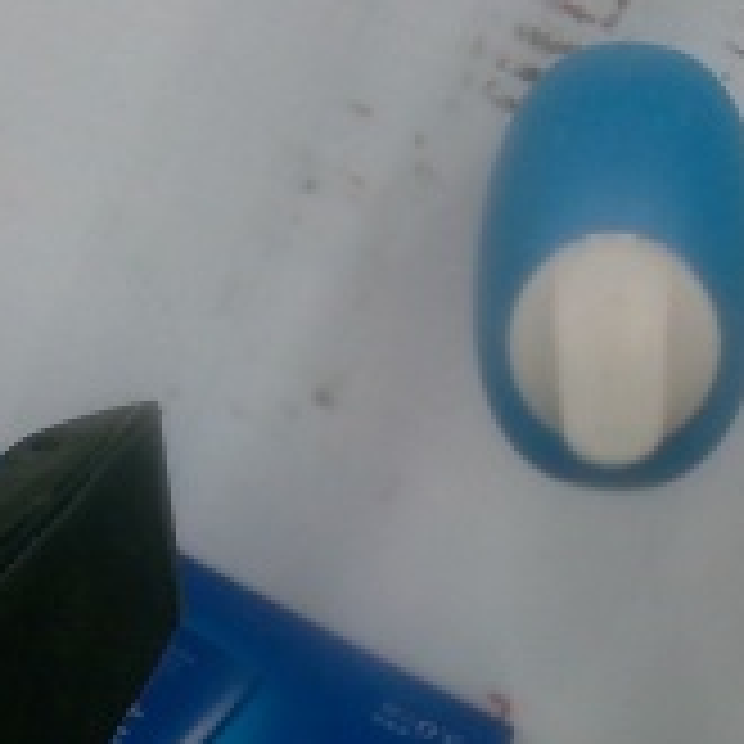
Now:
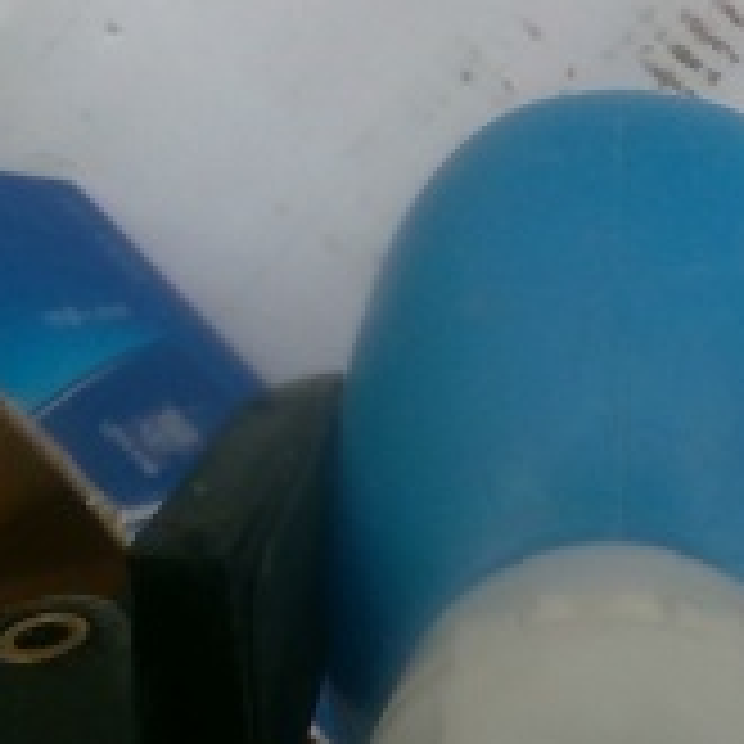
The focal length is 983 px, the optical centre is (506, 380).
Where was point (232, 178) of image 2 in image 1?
[112, 376]
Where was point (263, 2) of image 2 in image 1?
[73, 183]
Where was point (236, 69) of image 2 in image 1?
[74, 263]
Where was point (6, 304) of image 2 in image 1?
out of view
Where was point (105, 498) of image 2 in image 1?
out of view
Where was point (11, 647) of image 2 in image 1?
on the gripper
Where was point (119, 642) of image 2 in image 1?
on the gripper
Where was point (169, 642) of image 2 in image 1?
on the gripper
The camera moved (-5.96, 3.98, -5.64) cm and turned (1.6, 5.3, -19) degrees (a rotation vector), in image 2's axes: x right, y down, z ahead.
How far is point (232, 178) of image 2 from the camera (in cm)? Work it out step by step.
Same point in image 1: (112, 376)
Lens distortion: small
Without the rotation = (112, 376) rotated by (-1.6, -5.3, 19) degrees = (24, 255)
Shift in x = 24 - 232 = -208 px
Pixels from centre = 24 - 506 = -482 px
Depth = (focal length × move right - pixels from centre × move ahead) / shift = (983 × (-5.96) - (-482) × (-5.64)) / (-208) = (-5858.68 - 2718.48) / (-208) = -8577.16 / (-208) = 41.2 cm
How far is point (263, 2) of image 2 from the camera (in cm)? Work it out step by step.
Same point in image 1: (73, 183)
Lens distortion: small
Without the rotation = (73, 183) rotated by (-1.6, -5.3, 19) degrees = (53, 53)
Shift in x = 53 - 263 = -210 px
Pixels from centre = 53 - 506 = -453 px
Depth = (focal length × move right - pixels from centre × move ahead) / shift = (983 × (-5.96) - (-453) × (-5.64)) / (-210) = (-5858.68 - 2554.92) / (-210) = -8413.6 / (-210) = 40.1 cm
